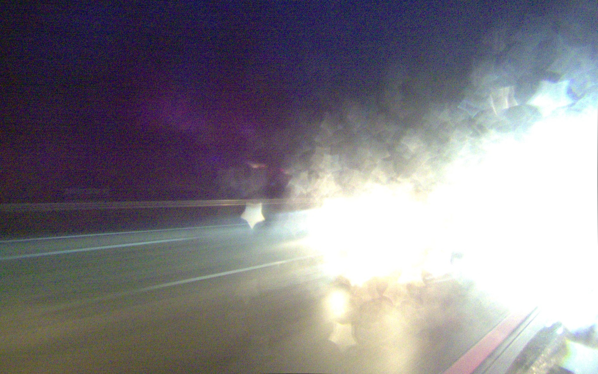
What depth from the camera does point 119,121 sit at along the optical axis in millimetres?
19599

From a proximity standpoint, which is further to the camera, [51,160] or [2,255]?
[51,160]

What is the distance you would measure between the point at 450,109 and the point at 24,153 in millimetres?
51353

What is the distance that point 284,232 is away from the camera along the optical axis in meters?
9.61

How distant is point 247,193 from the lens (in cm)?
2426

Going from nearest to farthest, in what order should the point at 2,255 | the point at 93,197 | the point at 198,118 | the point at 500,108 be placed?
the point at 2,255 → the point at 93,197 → the point at 198,118 → the point at 500,108

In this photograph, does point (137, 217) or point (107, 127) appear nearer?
point (137, 217)

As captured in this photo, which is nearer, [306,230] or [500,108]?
[306,230]

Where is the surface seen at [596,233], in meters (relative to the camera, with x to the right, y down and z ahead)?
(9.47, 1.50, 9.72)

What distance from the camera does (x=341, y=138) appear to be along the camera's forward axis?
136ft

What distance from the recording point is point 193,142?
37.7 meters

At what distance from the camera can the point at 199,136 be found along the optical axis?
3918 cm

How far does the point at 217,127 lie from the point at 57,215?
94.5ft

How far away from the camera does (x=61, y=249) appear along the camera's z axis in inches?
273

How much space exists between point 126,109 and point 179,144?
3647cm

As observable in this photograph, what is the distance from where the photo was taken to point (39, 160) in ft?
56.6

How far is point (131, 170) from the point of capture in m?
21.7

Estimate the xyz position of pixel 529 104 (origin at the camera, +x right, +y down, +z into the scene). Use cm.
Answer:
(4414, -1426, 5806)

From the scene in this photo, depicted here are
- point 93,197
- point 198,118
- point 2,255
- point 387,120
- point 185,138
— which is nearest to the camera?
point 2,255

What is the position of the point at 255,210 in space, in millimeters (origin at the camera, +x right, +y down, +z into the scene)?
(-2111, 1391, 16368)

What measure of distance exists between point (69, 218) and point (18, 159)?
866 centimetres

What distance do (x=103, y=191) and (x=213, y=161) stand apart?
1032 inches

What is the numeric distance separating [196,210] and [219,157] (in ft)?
70.7
